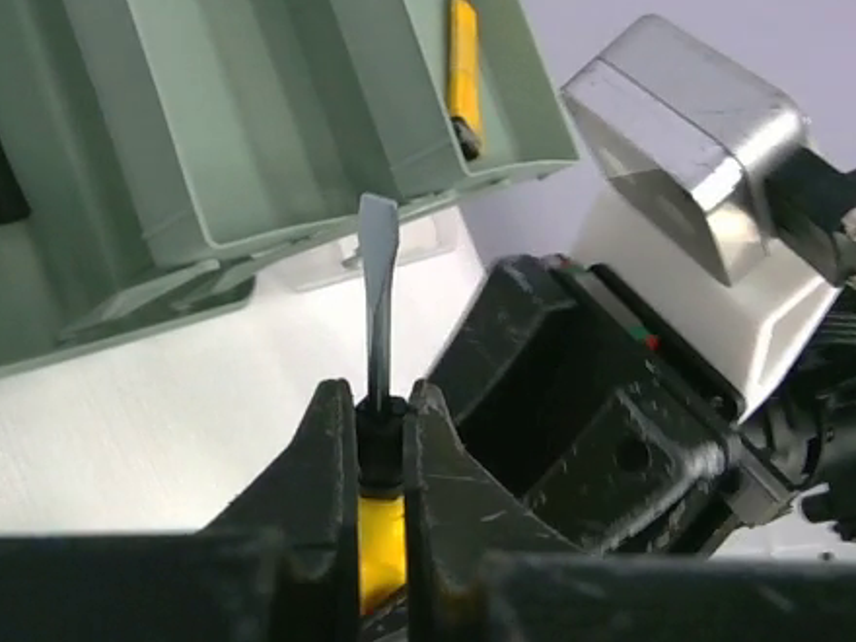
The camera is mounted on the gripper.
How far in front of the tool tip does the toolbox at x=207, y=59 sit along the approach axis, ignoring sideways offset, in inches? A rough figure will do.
12in.
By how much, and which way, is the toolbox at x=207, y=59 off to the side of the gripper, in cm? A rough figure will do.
Left: 10cm.
